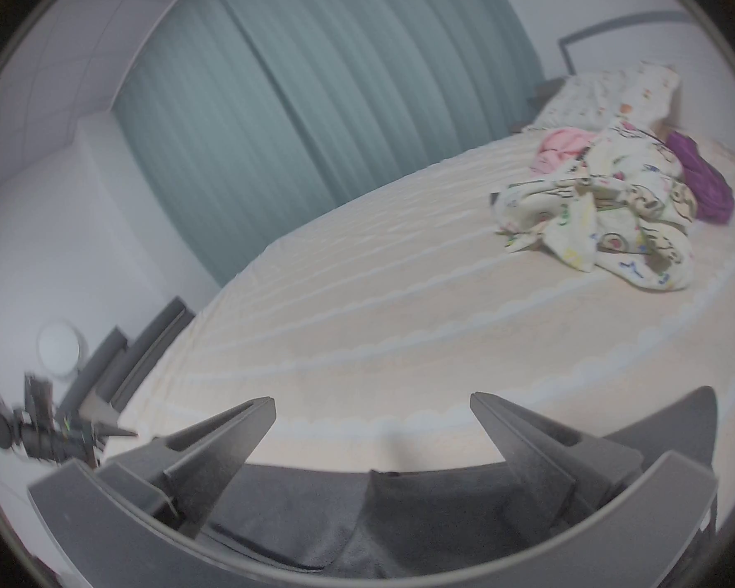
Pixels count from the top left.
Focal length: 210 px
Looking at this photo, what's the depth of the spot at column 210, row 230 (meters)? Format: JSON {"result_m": 1.706}
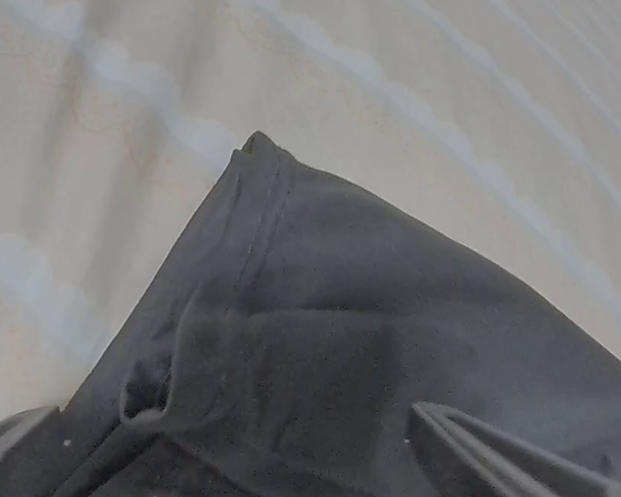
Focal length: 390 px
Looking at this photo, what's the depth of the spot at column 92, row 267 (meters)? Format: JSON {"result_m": 0.107}
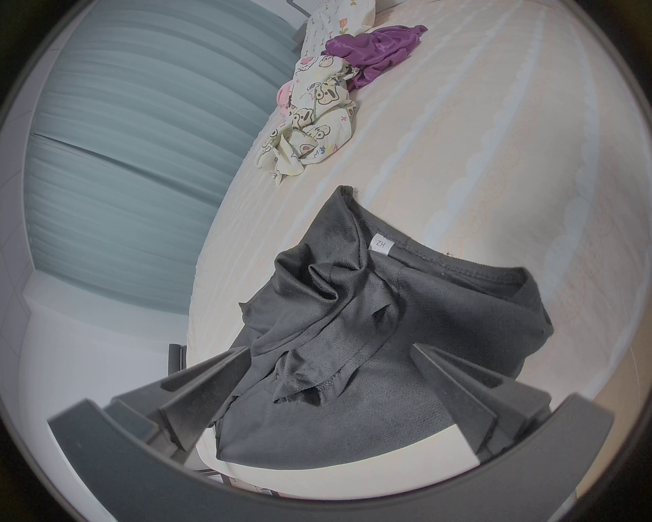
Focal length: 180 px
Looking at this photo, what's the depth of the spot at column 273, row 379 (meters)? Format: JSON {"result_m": 0.176}
